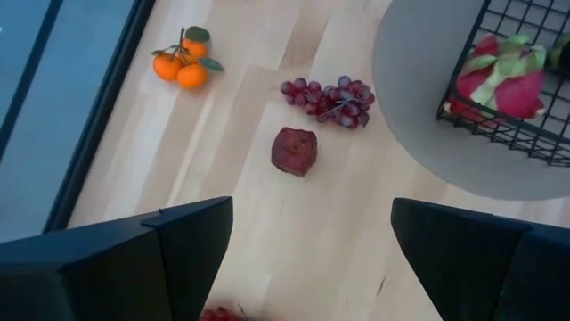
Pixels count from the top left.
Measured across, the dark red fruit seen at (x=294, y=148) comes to 6 cm.
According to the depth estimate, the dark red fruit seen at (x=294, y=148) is 35 cm from the camera.
